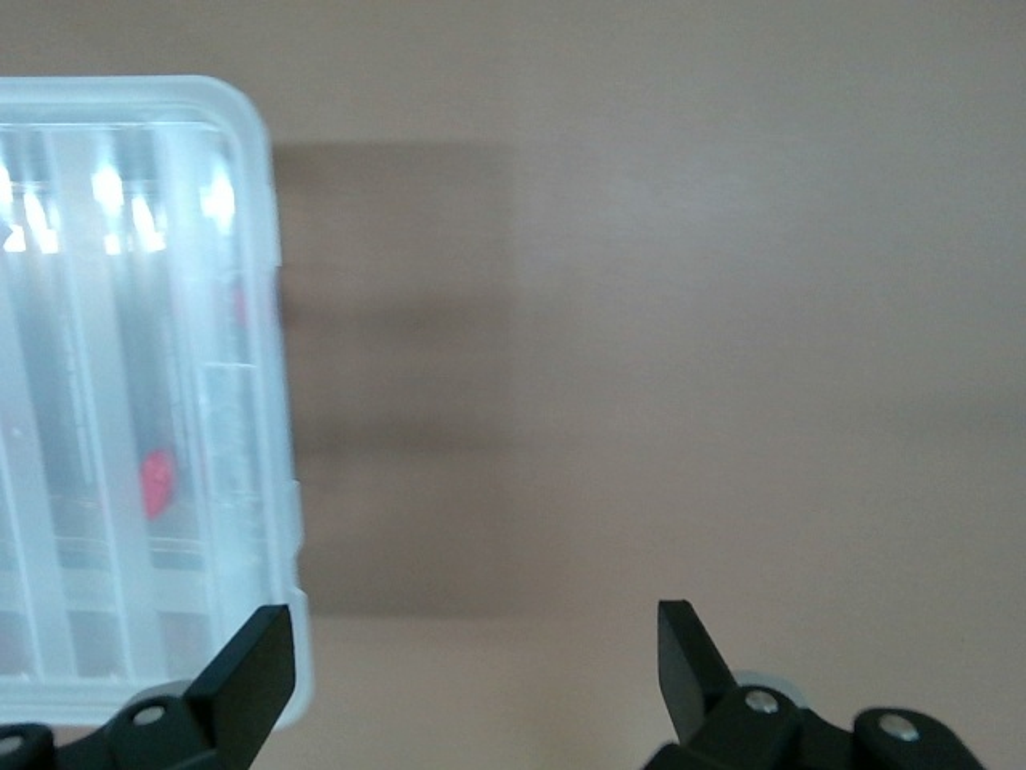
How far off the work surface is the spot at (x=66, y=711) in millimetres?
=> It's 168 mm up.
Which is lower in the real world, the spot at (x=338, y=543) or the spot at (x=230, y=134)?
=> It's the spot at (x=338, y=543).
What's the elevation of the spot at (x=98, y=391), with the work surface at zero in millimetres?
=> It's 139 mm up.
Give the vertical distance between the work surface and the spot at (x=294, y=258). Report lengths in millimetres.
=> It's 0 mm up.
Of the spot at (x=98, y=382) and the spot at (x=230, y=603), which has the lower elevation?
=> The spot at (x=98, y=382) is lower.
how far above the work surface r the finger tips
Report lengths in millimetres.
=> The drop is 366 mm.
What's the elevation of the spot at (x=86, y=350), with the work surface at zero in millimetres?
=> Its height is 138 mm.
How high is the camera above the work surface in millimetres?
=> It's 513 mm up.
